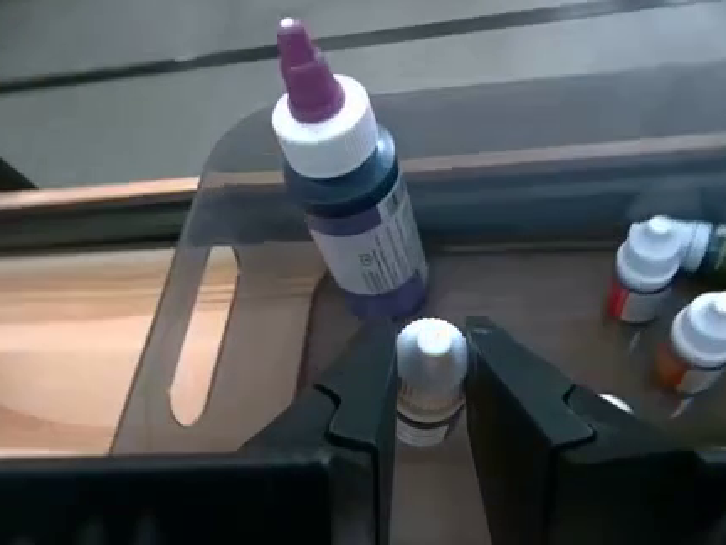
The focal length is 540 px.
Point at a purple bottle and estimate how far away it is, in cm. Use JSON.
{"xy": [343, 174], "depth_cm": 15.0}
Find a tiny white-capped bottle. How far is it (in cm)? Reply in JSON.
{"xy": [710, 327], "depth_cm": 14.7}
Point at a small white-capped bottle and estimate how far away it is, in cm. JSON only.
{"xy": [649, 251], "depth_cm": 16.4}
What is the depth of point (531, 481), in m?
0.07
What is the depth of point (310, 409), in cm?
6.7
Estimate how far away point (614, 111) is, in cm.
24.8
